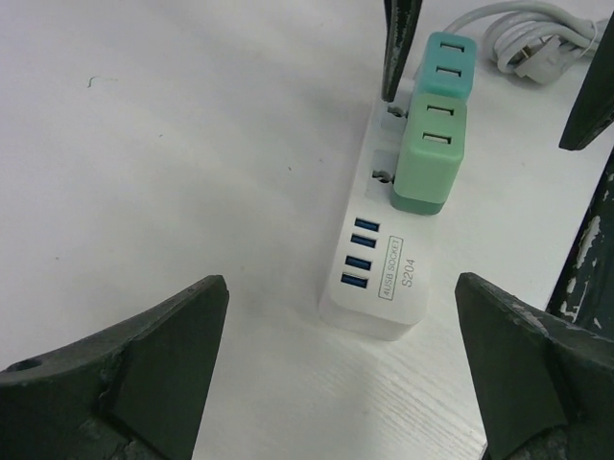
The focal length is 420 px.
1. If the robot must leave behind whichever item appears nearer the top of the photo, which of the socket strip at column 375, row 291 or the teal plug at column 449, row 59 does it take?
The socket strip
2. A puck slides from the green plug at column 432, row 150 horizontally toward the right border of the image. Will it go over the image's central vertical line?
No
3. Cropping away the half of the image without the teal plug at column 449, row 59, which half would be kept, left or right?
Right
